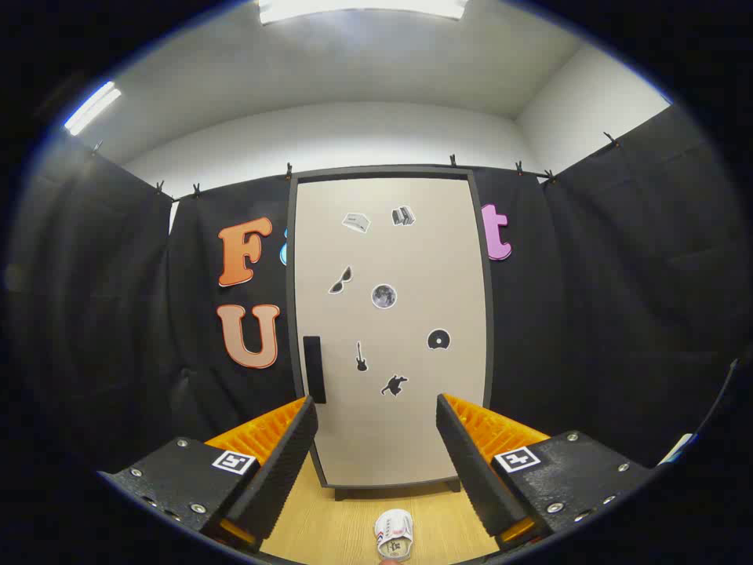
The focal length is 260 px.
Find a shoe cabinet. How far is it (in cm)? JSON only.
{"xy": [390, 329], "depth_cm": 44.3}
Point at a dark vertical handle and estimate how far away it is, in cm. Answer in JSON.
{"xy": [314, 369], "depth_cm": 42.8}
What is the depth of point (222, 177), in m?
1.215
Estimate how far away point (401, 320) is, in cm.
44.3
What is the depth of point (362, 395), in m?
0.437
